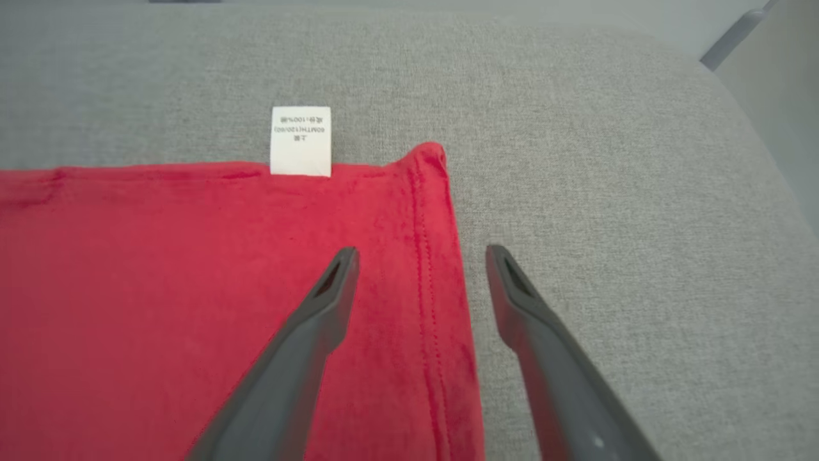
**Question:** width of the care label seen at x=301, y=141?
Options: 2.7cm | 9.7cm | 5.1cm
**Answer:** 2.7cm

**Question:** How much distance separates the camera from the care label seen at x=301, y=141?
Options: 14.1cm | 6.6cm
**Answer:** 14.1cm

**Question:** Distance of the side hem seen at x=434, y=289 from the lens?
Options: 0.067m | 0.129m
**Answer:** 0.129m

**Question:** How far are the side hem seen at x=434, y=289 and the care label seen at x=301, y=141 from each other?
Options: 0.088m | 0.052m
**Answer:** 0.088m

